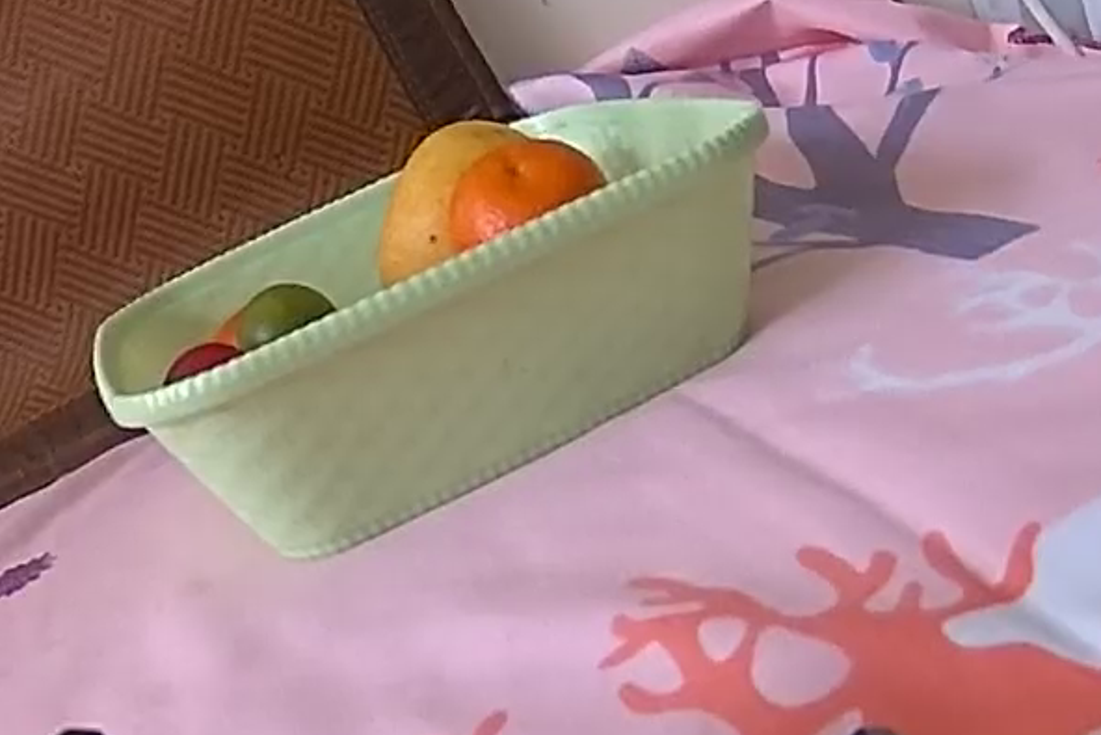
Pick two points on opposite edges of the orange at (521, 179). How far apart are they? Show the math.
True size ≈ 3.8 cm
Edges: (448, 214), (581, 152)
Apparent size = √((581 - 448)² + (214 - 152)²) = 147 px
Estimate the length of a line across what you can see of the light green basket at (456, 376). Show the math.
True size ≈ 14.9 cm
Edges: (174, 455), (749, 179)
Apparent size = √((749 - 174)² + (455 - 179)²) = 638 px
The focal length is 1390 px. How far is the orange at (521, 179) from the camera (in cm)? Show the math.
Depth = focal length × true size / apparent size = 1390 × 3.8 / 147 = 35.9 cm
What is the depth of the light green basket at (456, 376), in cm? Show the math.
Depth = focal length × true size / apparent size = 1390 × 14.9 / 638 = 32.5 cm
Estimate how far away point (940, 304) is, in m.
0.315
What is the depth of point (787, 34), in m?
0.590
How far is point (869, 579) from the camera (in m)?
0.227
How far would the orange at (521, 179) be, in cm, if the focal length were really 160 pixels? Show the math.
Depth = focal length × true size / apparent size = 160 × 3.8 / 147 = 4.1 cm
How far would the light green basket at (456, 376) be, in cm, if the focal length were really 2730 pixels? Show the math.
Depth = focal length × true size / apparent size = 2730 × 14.9 / 638 = 63.8 cm
